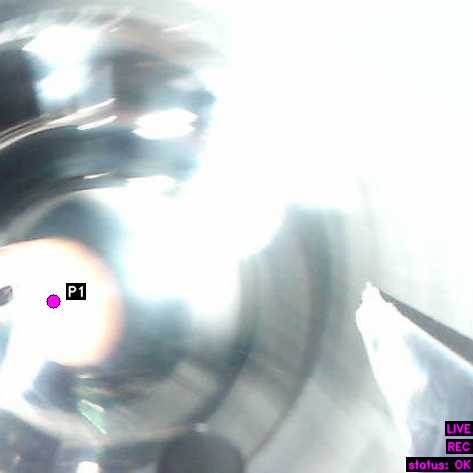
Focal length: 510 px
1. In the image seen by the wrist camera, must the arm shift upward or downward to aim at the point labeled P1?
down
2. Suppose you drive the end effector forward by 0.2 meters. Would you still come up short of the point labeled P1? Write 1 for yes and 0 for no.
0
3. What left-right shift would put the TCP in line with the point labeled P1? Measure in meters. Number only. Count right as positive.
-0.075
